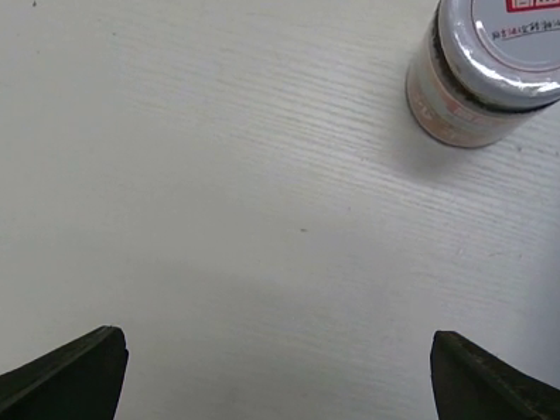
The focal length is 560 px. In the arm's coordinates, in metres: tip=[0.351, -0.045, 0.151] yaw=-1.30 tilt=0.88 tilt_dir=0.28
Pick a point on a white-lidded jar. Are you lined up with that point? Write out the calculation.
White-lidded jar: pixel (529, 19)
Spot straight below the gripper: (292, 309)
Gap right in the image ≈ 0.083 m
Gap up in the image ≈ 0.106 m
Image right, in the arm's axes = (cos(yaw), sin(yaw)) = (cos(-1.30), sin(-1.30)) = (0.267, -0.964)
Image up, in the arm's axes = (-sin(yaw), cos(yaw)) = (0.964, 0.267)
Move = gap right × image right + gap up × image up = 0.083 × (0.267, -0.964) + 0.106 × (0.964, 0.267) = (0.124, -0.052) m
New position = tip + move = (0.351, -0.045) + (0.124, -0.052) = (0.475, -0.097) m
Distance to move = √(0.124² + (-0.052)²) = 0.134 m
Lined up (within 0.02 m)? 0.134 ≥ 0.02, so no
